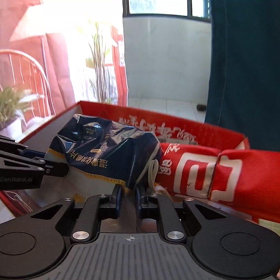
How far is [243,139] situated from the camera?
0.21 meters

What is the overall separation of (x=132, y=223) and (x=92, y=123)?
0.12 meters

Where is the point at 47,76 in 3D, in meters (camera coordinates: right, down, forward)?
(-0.320, -0.234, 0.474)

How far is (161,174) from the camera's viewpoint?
0.553 ft

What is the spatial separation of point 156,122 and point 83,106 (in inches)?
5.71

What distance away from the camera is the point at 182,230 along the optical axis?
0.189 ft

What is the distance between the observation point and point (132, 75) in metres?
1.79

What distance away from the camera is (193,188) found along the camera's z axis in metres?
0.15

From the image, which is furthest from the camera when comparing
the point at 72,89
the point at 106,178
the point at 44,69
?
the point at 72,89

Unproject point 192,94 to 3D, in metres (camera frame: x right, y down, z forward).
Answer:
(0.614, -0.536, 1.773)

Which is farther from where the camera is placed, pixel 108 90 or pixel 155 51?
pixel 155 51

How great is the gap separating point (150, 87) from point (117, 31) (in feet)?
3.78

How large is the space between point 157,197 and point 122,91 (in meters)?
0.88

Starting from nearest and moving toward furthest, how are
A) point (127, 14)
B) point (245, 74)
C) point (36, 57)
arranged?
point (245, 74), point (36, 57), point (127, 14)

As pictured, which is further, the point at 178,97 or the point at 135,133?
the point at 178,97

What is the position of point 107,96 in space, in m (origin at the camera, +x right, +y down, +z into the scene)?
(-0.169, -0.228, 0.807)

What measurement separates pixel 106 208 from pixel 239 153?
130 mm

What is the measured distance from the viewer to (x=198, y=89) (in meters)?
1.72

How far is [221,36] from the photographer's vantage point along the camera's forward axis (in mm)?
216

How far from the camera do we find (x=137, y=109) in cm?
26.3

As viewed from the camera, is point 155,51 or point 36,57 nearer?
point 36,57

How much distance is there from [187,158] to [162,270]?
0.14 m

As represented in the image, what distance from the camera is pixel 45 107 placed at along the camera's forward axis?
514 mm
